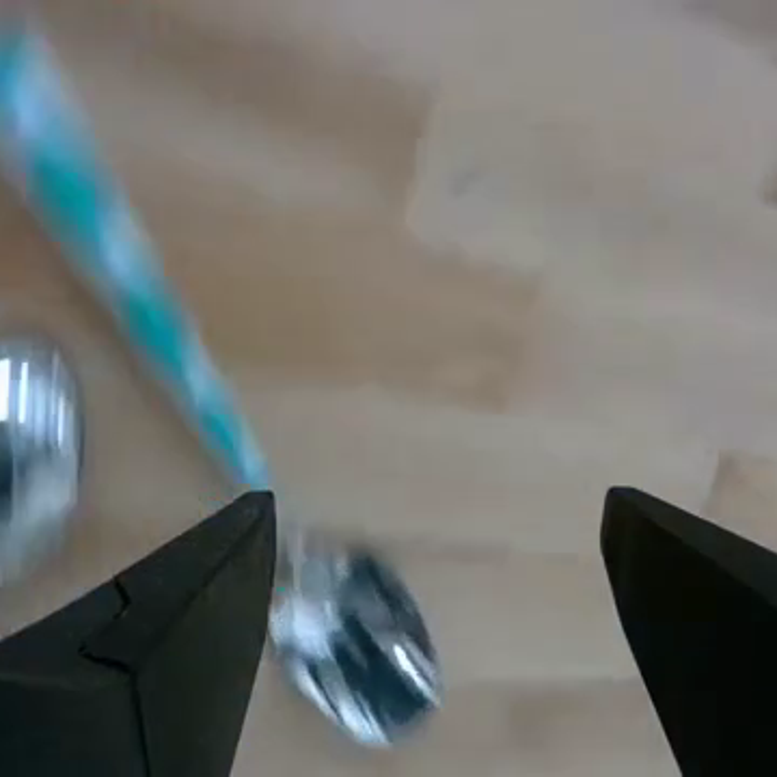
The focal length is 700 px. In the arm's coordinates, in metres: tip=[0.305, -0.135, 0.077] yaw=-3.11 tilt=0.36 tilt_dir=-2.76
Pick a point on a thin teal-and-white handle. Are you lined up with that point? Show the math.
Thin teal-and-white handle: pixel (29, 117)
Where the gripper would land: (305, 396)
Error right in the picture ≈ -0.062 m
Error up in the picture ≈ 0.069 m
Picture right, in the arm's axes = (cos(yaw), sin(yaw)) = (cos(-3.11), sin(-3.11)) = (-1.000, -0.032)
Picture up, in the arm's axes = (-sin(yaw), cos(yaw)) = (0.032, -1.000)
Move = error right × picture right + error up × picture up = -0.062 × (-1.000, -0.032) + 0.069 × (0.032, -1.000) = (0.064, -0.067) m
New position = tip + move = (0.305, -0.135) + (0.064, -0.067) = (0.369, -0.202) m
Length of the move = √(0.064² + (-0.067)²) = 0.093 m
Lined up (within 0.02 m)? 0.093 ≥ 0.02, so no
